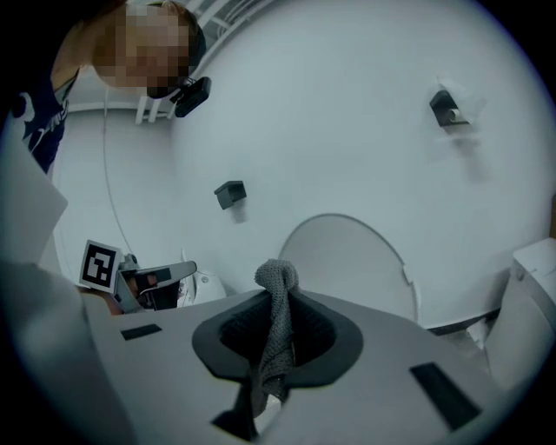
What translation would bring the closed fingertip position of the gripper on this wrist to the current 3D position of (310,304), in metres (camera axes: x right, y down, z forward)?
(0.026, -0.001, -0.030)

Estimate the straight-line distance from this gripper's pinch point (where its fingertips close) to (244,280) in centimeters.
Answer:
106.5

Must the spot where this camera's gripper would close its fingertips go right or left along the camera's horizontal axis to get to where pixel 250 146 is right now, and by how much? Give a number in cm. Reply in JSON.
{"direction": "left", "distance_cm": 17.6}

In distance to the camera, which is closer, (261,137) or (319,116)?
(319,116)

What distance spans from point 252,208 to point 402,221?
767 millimetres

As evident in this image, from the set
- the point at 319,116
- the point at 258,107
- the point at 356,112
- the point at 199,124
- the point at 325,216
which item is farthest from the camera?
the point at 199,124

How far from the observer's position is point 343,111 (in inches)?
16.56

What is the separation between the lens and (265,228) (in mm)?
778

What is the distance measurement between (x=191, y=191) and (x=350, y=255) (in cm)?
151.0

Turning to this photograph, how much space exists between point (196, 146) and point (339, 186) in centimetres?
131.2

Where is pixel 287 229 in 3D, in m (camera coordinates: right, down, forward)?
(0.030, 0.036, 0.697)

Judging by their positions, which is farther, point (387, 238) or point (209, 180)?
point (209, 180)

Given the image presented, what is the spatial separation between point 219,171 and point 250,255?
0.667 m

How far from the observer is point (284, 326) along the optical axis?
0.087 meters

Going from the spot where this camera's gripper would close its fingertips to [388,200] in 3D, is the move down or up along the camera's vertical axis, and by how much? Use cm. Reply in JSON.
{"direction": "up", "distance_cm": 14.1}

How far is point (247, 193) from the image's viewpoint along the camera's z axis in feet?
2.615

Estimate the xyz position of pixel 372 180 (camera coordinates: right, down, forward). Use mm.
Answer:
(353, -167, 441)

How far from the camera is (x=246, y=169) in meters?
0.758

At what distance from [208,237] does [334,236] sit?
1269 millimetres

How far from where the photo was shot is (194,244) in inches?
57.58

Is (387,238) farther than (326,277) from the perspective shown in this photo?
Yes

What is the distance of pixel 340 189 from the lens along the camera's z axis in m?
0.512

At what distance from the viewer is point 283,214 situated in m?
0.687

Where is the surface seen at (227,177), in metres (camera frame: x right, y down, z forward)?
(-0.387, -0.323, 0.871)

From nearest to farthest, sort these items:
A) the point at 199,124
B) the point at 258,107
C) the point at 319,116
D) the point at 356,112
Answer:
the point at 356,112 < the point at 319,116 < the point at 258,107 < the point at 199,124

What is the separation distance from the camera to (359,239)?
0.748 ft

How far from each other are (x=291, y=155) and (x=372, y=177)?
1.221ft
